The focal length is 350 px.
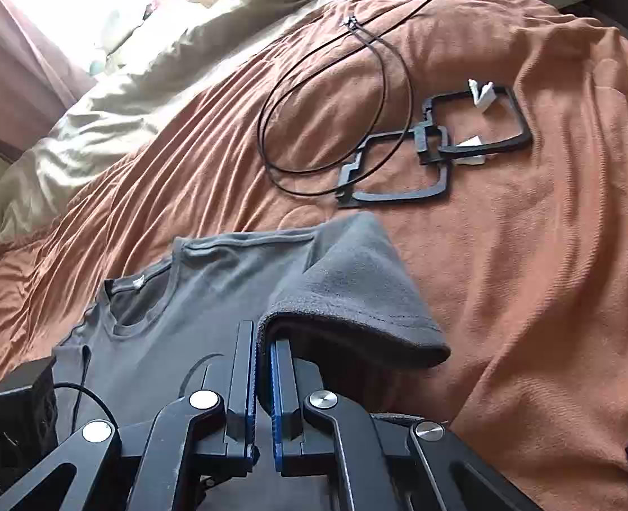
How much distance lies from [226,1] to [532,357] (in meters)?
0.94

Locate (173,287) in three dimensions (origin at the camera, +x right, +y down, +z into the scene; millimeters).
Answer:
(-150, 36, 362)

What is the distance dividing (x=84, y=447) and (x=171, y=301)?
0.32 meters

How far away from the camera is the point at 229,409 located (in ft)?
0.26

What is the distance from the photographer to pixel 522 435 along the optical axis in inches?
6.31

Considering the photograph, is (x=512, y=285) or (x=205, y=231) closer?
(x=512, y=285)

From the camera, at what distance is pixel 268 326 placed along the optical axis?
0.12 metres

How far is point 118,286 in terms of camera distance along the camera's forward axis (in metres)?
0.42

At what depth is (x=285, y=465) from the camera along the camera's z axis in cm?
7.1

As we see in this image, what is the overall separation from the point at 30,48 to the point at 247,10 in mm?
985

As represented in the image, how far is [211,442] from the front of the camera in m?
0.07

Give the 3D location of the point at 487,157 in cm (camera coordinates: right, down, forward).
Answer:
(15.2, -8.1, 27.4)

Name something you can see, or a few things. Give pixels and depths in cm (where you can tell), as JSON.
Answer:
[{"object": "sleeve", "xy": [356, 292]}, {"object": "beige duvet", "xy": [165, 50], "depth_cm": 75.0}]

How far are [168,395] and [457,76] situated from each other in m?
0.43

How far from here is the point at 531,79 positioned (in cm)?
26.9

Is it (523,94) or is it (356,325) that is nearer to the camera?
(356,325)

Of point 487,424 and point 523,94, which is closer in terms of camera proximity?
point 487,424

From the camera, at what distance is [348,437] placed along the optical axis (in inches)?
2.79
